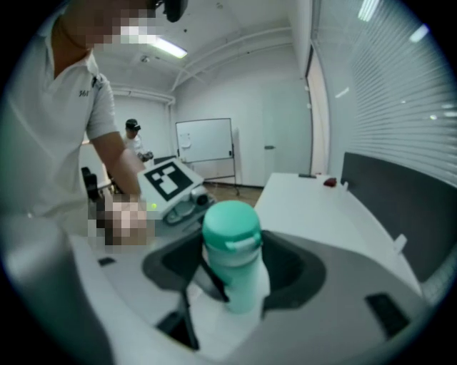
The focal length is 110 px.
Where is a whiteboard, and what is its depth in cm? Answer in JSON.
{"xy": [202, 140], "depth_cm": 233.8}
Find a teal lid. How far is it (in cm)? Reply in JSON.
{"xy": [230, 223], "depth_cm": 8.6}
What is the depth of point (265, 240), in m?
0.082
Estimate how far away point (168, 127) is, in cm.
318.9
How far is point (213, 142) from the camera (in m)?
2.394
